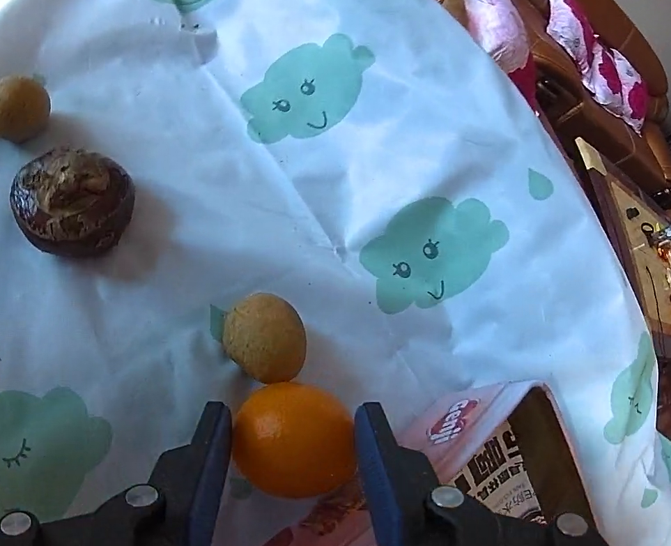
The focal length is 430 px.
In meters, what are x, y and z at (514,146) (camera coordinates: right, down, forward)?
(0.077, -0.055, 0.167)

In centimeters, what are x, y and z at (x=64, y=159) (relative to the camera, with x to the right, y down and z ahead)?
(-8.5, -3.8, 11.3)

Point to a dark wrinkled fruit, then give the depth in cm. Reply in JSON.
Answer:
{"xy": [72, 201], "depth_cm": 11.1}

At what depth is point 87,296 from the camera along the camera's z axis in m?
0.12

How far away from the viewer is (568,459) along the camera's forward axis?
144 mm

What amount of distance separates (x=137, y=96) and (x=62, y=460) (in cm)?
14.5

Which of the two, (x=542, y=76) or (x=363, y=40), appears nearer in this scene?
(x=363, y=40)

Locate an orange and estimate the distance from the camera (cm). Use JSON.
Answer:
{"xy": [292, 438], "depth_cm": 11.0}

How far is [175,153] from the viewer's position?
156 millimetres

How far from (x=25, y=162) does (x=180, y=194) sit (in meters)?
0.06

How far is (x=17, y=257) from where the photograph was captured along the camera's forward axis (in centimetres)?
11.3

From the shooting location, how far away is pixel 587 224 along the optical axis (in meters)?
0.17

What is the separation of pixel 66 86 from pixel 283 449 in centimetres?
16.6

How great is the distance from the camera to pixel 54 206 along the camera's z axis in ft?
0.35

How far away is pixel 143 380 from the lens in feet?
0.40

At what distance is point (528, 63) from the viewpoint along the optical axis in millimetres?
1097

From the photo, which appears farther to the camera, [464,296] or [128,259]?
[464,296]

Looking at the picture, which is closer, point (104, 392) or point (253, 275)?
point (104, 392)

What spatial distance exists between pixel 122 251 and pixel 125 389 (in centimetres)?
4.7
